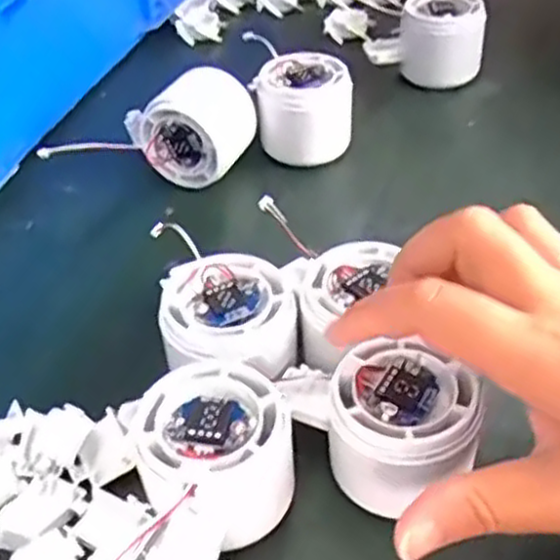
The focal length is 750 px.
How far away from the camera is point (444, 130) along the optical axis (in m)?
0.513

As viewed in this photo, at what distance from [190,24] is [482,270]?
0.446 m

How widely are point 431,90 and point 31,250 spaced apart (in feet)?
0.984

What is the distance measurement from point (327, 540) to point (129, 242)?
23.0 cm

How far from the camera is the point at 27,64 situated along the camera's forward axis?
0.486 metres

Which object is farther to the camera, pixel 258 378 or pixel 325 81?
pixel 325 81

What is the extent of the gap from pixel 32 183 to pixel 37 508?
232mm

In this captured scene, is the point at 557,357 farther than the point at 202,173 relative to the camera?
No

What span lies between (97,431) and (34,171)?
0.700ft

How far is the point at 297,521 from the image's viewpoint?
293mm

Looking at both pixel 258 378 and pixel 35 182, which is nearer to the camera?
pixel 258 378

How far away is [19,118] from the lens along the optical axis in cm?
48.1

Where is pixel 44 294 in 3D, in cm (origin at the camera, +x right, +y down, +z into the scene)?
(-13.4, 0.8, 43.3)

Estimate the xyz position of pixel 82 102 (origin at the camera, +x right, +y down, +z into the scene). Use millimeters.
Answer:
(-146, -131, 571)

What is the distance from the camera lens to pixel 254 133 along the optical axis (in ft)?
1.549

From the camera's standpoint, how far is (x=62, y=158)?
0.477 m

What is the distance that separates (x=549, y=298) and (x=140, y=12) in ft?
1.533

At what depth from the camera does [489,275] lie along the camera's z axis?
9.96 inches

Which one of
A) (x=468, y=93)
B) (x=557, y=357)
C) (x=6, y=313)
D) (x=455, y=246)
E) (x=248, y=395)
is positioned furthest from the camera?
(x=468, y=93)

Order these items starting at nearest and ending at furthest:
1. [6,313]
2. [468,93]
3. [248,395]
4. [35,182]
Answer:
[248,395] → [6,313] → [35,182] → [468,93]

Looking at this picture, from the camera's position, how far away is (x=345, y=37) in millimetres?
613

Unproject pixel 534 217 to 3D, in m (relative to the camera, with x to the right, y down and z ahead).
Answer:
(0.090, -0.022, 0.266)

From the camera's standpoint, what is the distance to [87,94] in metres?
0.575
